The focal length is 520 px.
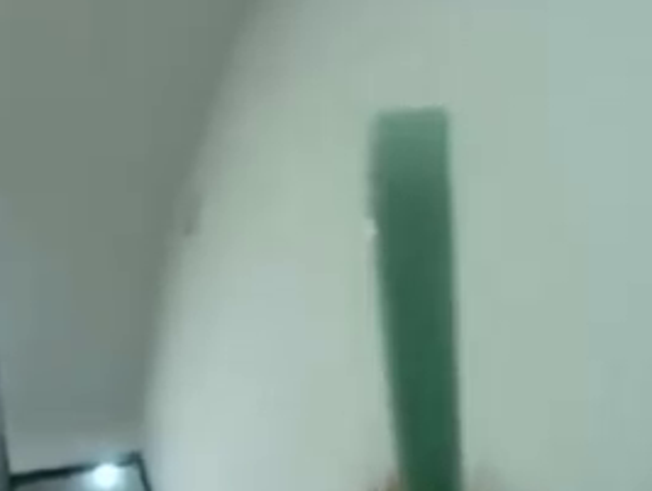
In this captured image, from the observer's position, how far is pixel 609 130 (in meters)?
0.525

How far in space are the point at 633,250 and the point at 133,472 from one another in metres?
2.774

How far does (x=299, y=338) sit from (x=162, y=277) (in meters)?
1.141

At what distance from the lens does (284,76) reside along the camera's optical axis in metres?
1.225

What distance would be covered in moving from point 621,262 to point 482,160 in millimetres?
256

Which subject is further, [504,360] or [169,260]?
[169,260]

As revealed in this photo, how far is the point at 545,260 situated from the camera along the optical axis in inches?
23.33

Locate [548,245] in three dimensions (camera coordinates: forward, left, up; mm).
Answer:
(589, -270, 6)

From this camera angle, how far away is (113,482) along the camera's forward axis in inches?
96.70

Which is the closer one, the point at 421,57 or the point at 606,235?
the point at 606,235

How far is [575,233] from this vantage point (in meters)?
0.558

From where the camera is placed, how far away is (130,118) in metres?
1.575

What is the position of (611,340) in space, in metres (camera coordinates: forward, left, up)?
(0.507, -0.320, -0.101)

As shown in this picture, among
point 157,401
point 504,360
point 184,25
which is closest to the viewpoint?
point 504,360

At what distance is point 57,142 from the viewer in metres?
1.500

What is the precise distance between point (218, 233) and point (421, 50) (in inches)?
35.08

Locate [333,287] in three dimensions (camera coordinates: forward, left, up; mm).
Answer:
(987, -14, -79)

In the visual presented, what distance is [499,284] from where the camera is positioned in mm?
652

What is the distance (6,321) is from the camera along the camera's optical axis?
5.818 feet

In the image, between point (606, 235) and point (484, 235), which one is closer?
point (606, 235)

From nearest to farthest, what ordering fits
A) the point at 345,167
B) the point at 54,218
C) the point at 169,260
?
the point at 345,167, the point at 54,218, the point at 169,260

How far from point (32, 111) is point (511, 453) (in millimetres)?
1588

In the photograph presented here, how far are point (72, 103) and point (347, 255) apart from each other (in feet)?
3.616
